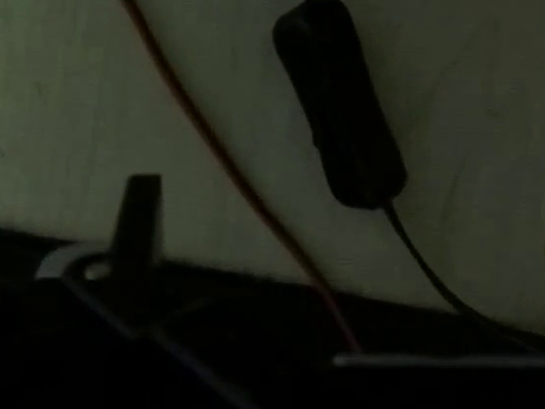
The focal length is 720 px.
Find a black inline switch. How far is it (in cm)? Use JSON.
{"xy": [313, 32], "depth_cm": 18.9}
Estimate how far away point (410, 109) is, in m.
0.214
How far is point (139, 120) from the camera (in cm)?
20.0
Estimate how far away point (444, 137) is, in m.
0.217
